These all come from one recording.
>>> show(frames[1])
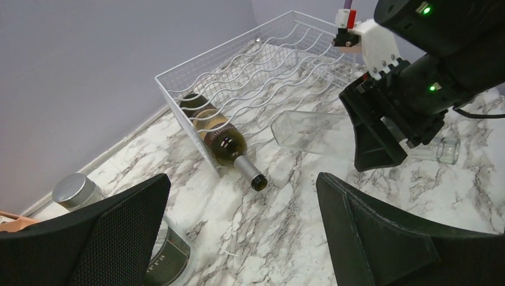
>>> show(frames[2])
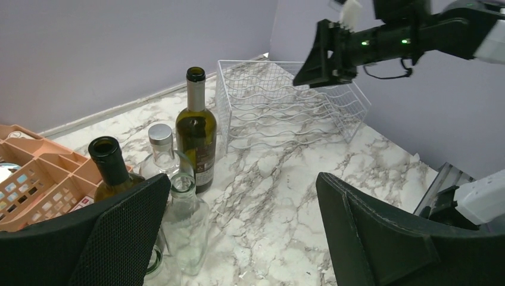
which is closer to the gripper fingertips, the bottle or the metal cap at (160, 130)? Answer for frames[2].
the metal cap
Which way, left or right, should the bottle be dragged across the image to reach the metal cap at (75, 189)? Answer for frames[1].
left
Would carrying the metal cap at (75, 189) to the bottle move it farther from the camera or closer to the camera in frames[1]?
farther
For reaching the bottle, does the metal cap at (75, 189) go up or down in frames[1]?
up
